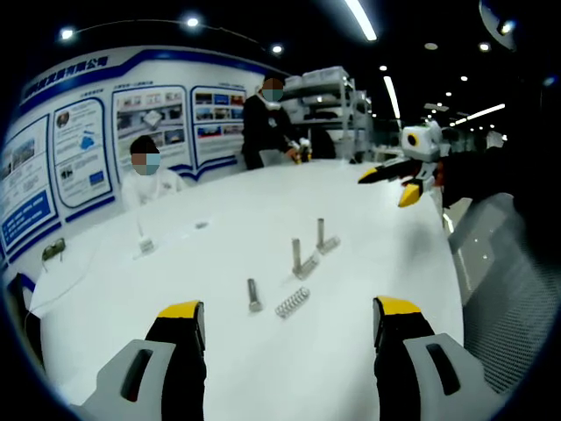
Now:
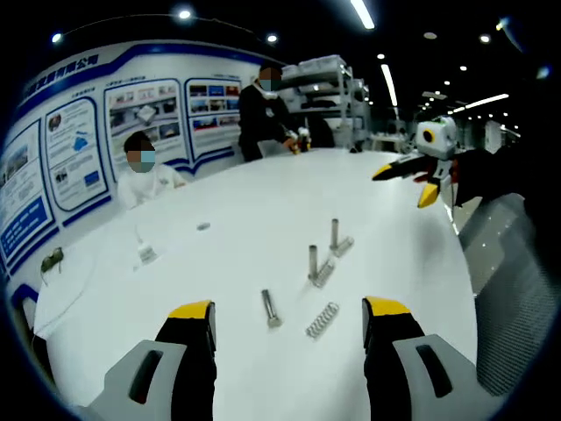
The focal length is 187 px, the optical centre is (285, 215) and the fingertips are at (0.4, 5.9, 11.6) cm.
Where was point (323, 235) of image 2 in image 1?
[310, 235]
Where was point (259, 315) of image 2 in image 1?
[244, 301]
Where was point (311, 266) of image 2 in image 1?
[295, 260]
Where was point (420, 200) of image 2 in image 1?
[401, 199]
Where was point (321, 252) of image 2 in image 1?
[305, 248]
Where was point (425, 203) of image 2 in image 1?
[406, 202]
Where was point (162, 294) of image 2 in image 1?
[158, 283]
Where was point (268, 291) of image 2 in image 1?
[253, 280]
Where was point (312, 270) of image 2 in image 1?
[296, 264]
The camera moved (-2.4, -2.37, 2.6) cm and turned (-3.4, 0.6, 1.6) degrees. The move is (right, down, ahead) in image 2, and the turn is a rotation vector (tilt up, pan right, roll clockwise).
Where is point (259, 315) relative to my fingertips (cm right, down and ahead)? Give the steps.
In image 1: (244, 301)
Lens distortion: too large to triangulate
Depth ≈ 21.5 cm
Right of the camera ≈ -3.3 cm
Down from the camera ≈ 13.0 cm
From the fingertips = (right, down, depth) - fingertips = (-3.3, 13.0, 21.5) - (0.4, 5.9, 11.6) = (-3.7, 7.1, 9.9) cm
If I closed now, would that point be between the fingertips? no
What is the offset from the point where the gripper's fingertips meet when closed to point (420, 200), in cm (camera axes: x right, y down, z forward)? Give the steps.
In image 1: (401, 199)
Lens distortion: too large to triangulate
Depth ≈ 22.6 cm
Right of the camera ≈ 20.2 cm
Down from the camera ≈ -2.2 cm
From the fingertips = (right, down, depth) - fingertips = (20.2, -2.2, 22.6) - (0.4, 5.9, 11.6) = (19.8, -8.1, 11.0) cm
If I closed now, would that point be between the fingertips? no
